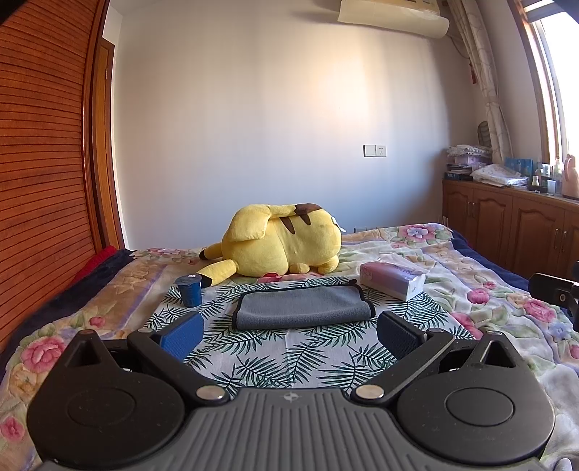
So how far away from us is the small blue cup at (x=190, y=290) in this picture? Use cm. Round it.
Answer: 60 centimetres, roughly.
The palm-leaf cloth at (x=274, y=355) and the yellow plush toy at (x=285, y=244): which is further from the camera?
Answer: The more distant is the yellow plush toy.
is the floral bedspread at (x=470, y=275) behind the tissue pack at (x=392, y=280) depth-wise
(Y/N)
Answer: Y
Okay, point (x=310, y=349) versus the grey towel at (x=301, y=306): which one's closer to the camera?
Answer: Point (x=310, y=349).
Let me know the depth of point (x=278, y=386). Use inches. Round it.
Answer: Roughly 14 inches.
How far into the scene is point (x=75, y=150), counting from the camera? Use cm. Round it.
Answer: Somewhere near 67 centimetres.
